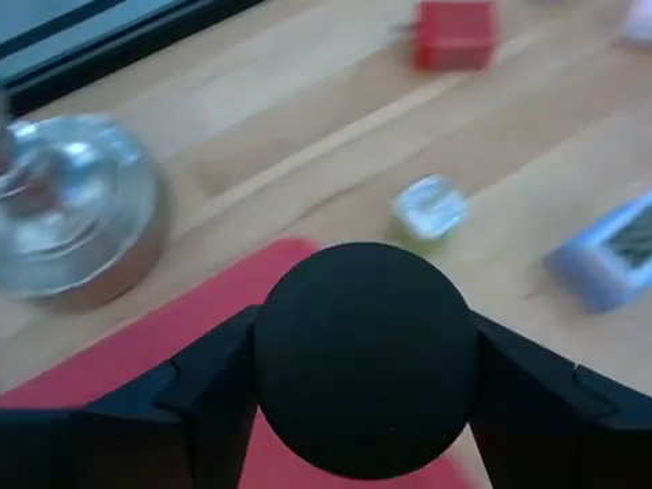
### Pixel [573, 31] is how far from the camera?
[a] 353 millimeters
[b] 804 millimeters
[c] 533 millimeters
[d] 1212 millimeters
a

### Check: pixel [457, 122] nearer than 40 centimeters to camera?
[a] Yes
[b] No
a

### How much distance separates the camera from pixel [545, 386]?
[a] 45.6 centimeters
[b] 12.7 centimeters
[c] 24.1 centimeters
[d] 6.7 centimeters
d

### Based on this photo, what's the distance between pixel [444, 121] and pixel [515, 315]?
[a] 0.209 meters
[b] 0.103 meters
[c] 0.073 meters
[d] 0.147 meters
d

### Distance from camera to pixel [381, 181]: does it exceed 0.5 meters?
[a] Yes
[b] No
b

